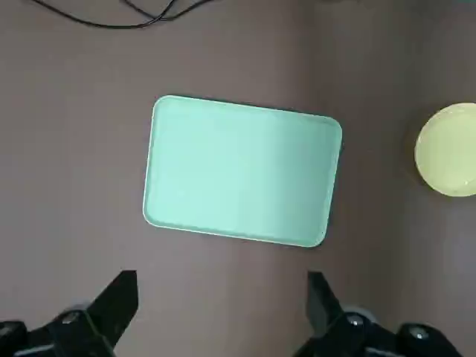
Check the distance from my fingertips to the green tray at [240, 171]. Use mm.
445mm

